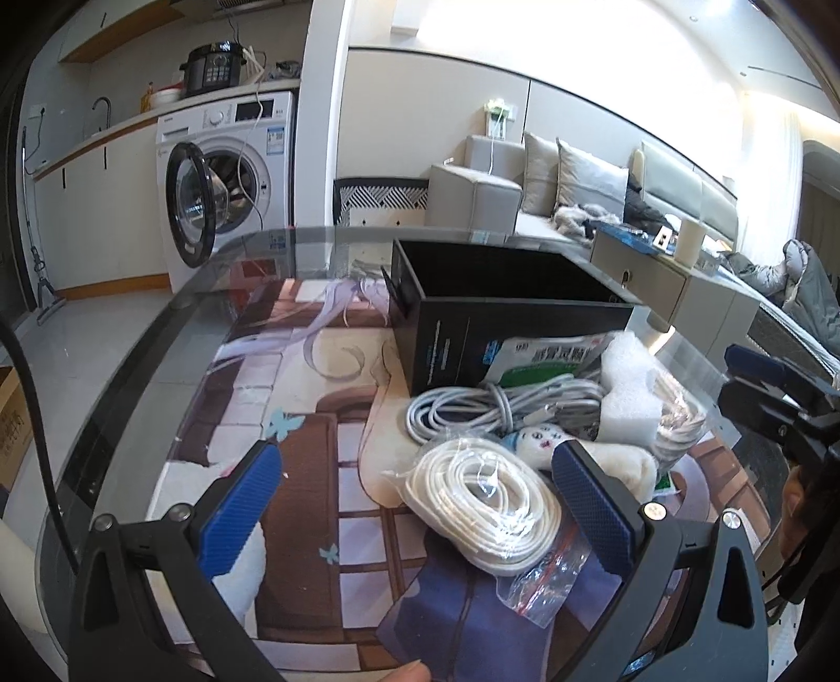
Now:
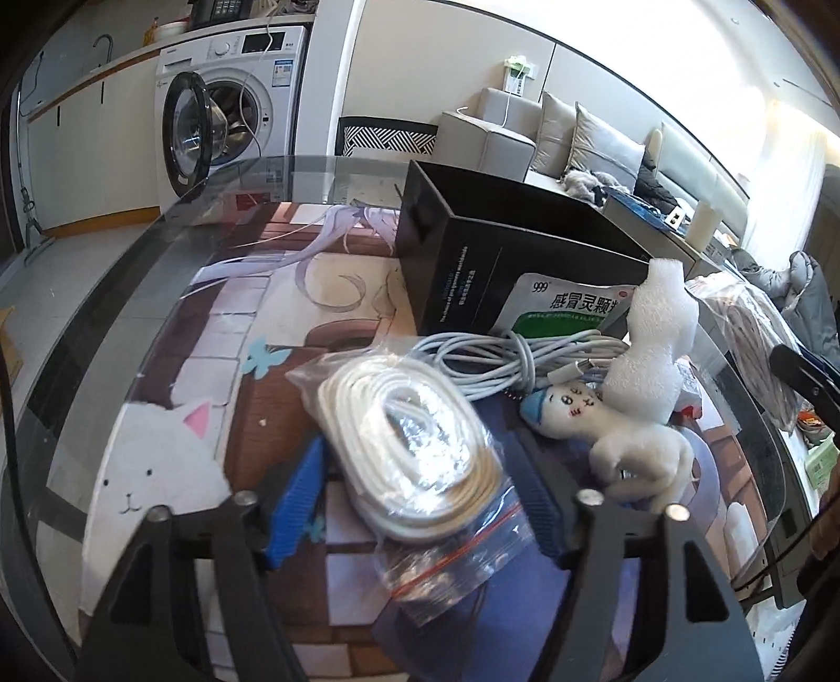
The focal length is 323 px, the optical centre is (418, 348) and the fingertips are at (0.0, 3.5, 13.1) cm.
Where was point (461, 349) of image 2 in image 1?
[453, 401]
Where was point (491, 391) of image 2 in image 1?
[478, 435]
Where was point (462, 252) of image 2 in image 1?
[436, 327]
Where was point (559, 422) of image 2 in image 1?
[531, 454]
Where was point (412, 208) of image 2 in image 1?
[397, 285]
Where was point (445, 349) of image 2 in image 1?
[439, 403]
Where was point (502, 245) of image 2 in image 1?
[470, 316]
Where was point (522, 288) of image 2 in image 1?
[507, 350]
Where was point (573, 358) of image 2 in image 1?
[547, 402]
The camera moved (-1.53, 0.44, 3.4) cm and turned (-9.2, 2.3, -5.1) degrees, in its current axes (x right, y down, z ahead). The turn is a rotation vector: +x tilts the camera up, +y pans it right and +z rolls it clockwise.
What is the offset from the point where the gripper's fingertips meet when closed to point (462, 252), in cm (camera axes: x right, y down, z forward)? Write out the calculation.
In image 1: (436, 327)
Lens distortion: small
Without the rotation = (436, 327) rotated by (9.2, -2.3, 5.1) degrees = (427, 275)
Disparity in x = 427 - 462 = -35 px
Pixels from centre = 427 - 418 = 9 px
Depth = (focal length * move right - pixels from centre * move ahead) / disparity = (323 * (-1.53) - 9 * 3.4) / (-35) = (-494.19 - 30.6) / (-35) = -524.79 / (-35) = 15.0 cm
Right of the camera ≈ 2.1 cm
Down from the camera ≈ -4.6 cm
Offset = (right, down, depth) - fingertips = (2.1, -4.6, 15.0) - (0.0, 3.5, 13.1) = (2.1, -8.1, 1.9) cm
Would the fingertips close on that exact spot? no
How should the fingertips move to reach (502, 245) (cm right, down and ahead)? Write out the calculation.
In image 1: (470, 316)
Lens distortion: too large to triangulate
Depth by eye ≈ 15.0 cm
Right of the camera ≈ 4.2 cm
Down from the camera ≈ -5.1 cm
Offset = (right, down, depth) - fingertips = (4.2, -5.1, 15.0) - (0.0, 3.5, 13.1) = (4.2, -8.6, 1.9) cm
Would the fingertips close on that exact spot? no
